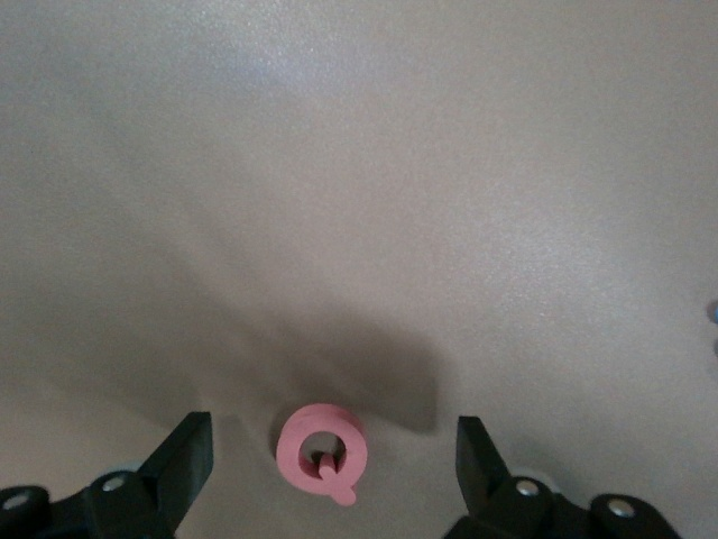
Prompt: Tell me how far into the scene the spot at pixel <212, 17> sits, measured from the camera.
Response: 135 mm

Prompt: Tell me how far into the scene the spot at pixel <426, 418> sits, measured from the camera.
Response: 162 mm

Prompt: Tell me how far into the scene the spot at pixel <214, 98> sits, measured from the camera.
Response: 140 mm

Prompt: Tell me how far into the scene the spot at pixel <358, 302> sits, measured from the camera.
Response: 153 mm

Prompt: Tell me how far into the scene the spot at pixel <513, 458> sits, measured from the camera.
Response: 166 mm

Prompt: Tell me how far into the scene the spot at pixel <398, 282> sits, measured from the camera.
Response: 153 mm

